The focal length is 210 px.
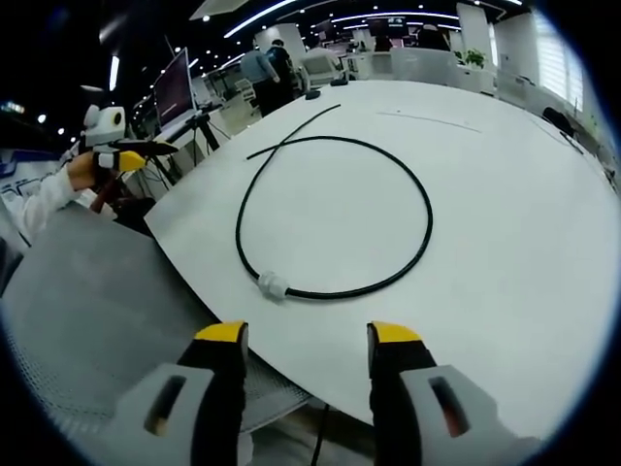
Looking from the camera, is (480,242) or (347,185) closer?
(480,242)

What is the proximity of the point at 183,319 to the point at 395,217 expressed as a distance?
28.9 centimetres

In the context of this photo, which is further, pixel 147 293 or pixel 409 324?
pixel 147 293

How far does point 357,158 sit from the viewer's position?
1.071 feet

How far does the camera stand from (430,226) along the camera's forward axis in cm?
19.9

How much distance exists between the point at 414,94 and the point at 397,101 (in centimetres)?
14.5

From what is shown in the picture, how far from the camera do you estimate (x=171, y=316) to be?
0.647 ft

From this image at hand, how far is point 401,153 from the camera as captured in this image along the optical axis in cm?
30.8

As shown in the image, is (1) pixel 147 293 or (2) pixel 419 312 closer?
(2) pixel 419 312

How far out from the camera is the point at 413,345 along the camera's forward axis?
0.075 metres

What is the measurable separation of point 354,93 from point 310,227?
0.710 meters

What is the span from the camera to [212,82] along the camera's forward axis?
4.123 m

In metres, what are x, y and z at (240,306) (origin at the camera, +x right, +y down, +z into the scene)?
(-0.077, 0.078, 0.203)

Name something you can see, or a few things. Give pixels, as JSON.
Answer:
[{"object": "white cable gland", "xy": [275, 284]}]

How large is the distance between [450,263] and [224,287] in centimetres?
25.2

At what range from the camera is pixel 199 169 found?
519 millimetres

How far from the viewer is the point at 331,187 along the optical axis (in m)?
0.291

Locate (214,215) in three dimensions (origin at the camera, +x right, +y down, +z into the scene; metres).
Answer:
(-0.168, -0.034, 0.330)
